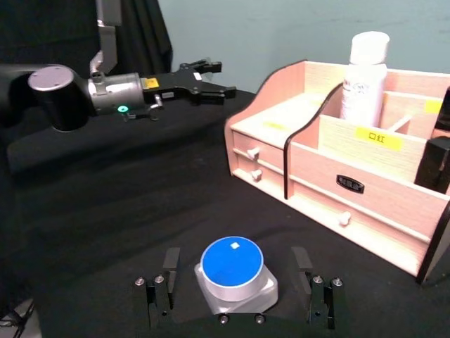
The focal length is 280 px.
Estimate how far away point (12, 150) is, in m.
0.652
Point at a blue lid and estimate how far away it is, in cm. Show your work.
Location: (233, 260)
Endpoints: (201, 261), (263, 261)
Span in pixels = 263 - 201 = 62 px
Actual span ≈ 5.3 cm
Distance = focal length * actual span / span in pixels = 280 * 5.3 / 62 = 23.9 cm
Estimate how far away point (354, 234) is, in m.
0.305
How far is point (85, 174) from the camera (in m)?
0.510
